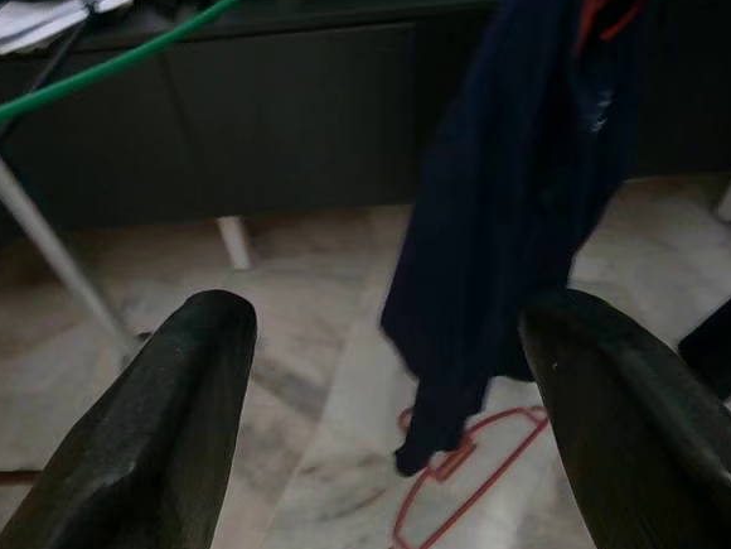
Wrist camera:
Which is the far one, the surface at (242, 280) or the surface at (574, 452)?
the surface at (242, 280)

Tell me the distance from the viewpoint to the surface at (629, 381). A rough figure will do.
3 in

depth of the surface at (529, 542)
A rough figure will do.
29 in

